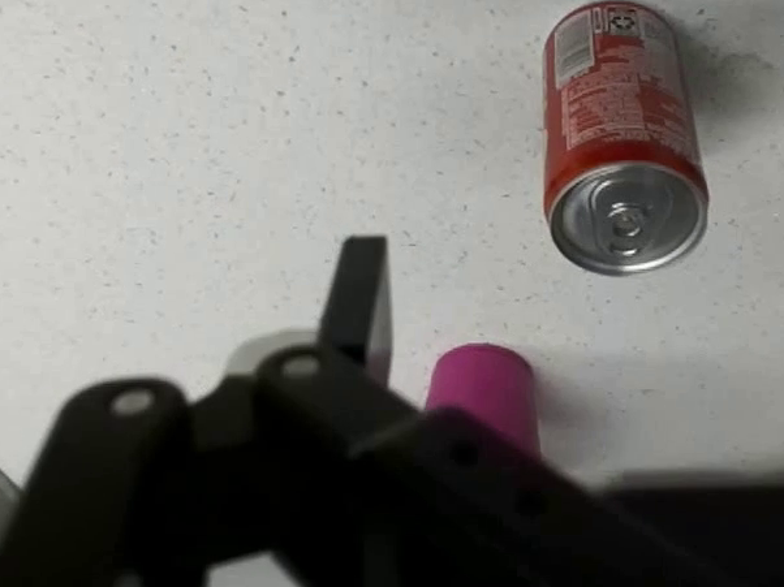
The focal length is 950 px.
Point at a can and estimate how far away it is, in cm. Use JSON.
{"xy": [621, 155], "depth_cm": 31.2}
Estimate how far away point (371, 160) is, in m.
0.45
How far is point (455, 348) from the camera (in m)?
0.55
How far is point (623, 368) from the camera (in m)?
0.55
